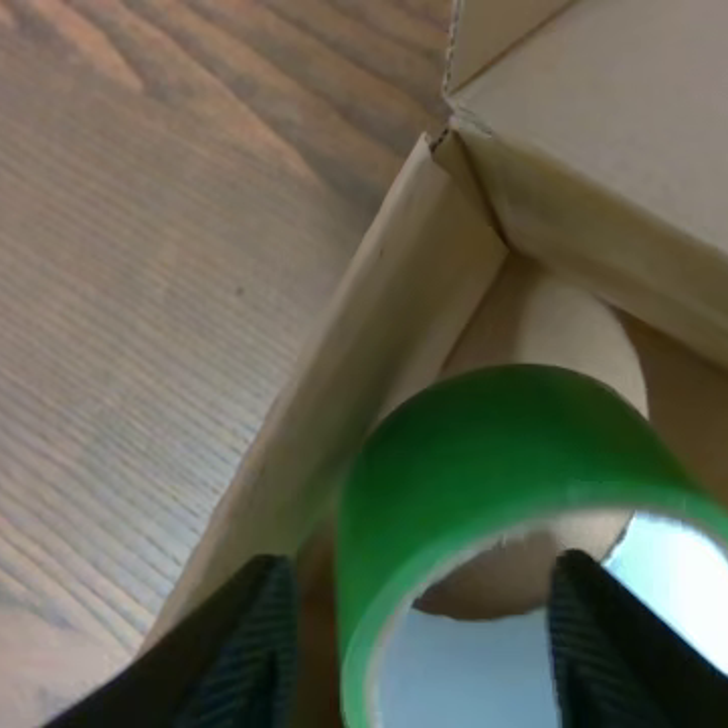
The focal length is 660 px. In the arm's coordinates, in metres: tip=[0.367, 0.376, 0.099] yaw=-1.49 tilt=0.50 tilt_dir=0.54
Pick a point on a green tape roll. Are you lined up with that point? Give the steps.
Green tape roll: pixel (514, 445)
Going straight down, the gripper lands at: (439, 572)
Gap right in the image ≈ 0.011 m
Gap up in the image ≈ 0.019 m
Image right, in the arm's axes = (cos(yaw), sin(yaw)) = (cos(-1.49), sin(-1.49)) = (0.081, -0.997)
Image up, in the arm's axes = (-sin(yaw), cos(yaw)) = (0.997, 0.081)
Move = gap right × image right + gap up × image up = 0.011 × (0.081, -0.997) + 0.019 × (0.997, 0.081) = (0.020, -0.009) m
Goal = tip + move = (0.367, 0.376) + (0.020, -0.009) = (0.387, 0.367) m
Distance to move = √(0.020² + (-0.009)²) = 0.022 m
Lined up (within 0.02 m)? 0.022 ≥ 0.02, so no
